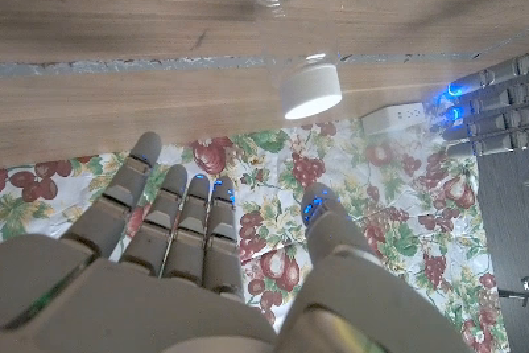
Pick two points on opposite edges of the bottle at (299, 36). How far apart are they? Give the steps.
Actual span: about 4.4 cm
Opposite edges: (263, 44), (334, 29)
Span in the image = sqrt((334 - 263)^2 + (44 - 29)^2) = 73 px
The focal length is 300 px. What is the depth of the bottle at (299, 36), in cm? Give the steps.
Depth = focal length * actual span / span in the image = 300 * 4.4 / 73 = 18.1 cm
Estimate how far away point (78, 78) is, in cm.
23.7
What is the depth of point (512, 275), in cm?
157.5
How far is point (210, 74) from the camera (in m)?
0.290
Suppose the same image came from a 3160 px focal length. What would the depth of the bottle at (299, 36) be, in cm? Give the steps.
Depth = focal length * actual span / span in the image = 3160 * 4.4 / 73 = 190.5 cm
